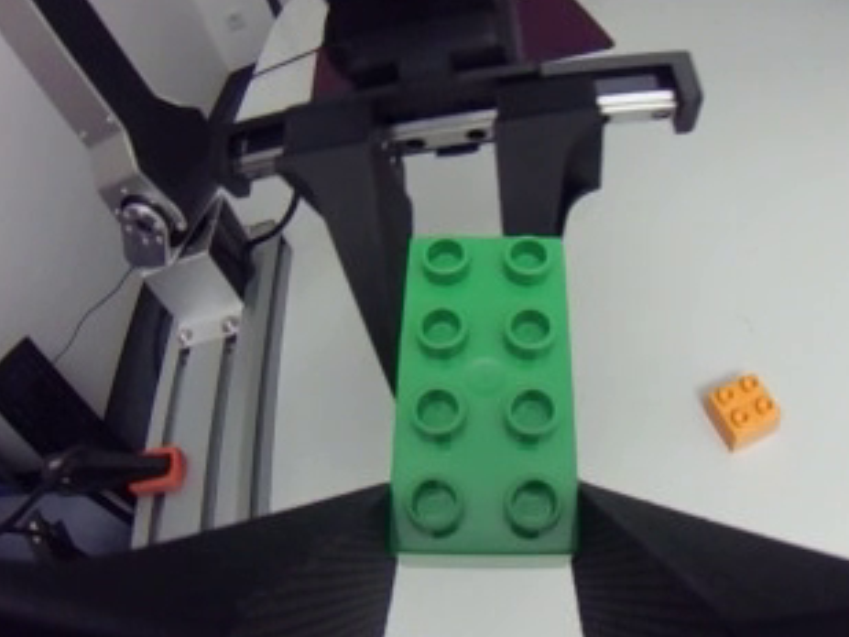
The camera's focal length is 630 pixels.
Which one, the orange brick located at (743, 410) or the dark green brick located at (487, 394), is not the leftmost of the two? The orange brick
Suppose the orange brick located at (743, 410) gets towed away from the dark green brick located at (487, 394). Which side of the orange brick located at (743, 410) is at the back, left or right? Left
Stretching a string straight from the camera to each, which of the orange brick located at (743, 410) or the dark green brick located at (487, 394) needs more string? The orange brick
